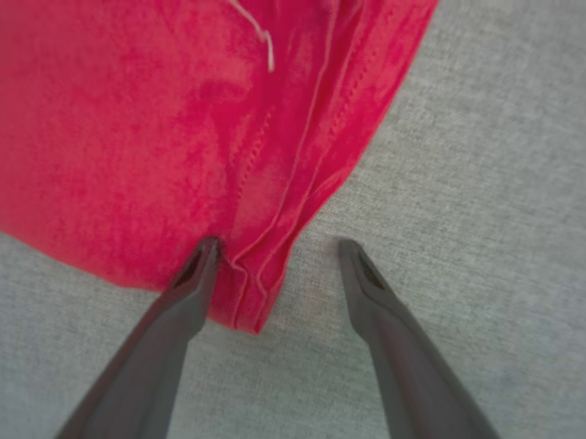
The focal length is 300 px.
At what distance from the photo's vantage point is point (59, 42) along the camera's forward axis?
80 millimetres

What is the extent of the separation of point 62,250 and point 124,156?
0.04 meters

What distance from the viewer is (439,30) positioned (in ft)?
0.28

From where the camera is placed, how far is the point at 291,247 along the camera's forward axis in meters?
0.09

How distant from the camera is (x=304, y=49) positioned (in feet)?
0.27

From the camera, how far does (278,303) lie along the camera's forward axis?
0.10 metres

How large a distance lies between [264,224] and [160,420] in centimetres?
5.5

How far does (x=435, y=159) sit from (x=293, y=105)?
0.148 ft

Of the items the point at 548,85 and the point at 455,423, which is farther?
the point at 548,85

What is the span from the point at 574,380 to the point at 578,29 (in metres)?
0.11

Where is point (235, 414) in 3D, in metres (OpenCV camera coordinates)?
(-0.022, 0.074, 0.111)

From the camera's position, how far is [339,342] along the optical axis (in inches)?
4.08

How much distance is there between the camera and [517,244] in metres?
0.10

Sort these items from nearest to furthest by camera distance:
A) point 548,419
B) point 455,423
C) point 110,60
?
point 455,423, point 110,60, point 548,419

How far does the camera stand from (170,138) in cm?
8.8

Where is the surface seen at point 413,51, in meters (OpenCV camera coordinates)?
(0.033, -0.047, 0.086)

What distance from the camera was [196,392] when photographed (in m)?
0.11

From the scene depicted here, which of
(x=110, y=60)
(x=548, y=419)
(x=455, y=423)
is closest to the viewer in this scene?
(x=455, y=423)

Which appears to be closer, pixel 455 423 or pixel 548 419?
pixel 455 423

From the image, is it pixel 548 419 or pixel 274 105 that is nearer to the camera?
pixel 274 105

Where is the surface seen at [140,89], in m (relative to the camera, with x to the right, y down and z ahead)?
(-0.045, -0.039, 0.084)

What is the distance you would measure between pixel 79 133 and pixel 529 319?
15.6 centimetres

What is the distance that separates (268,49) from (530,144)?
0.08 meters
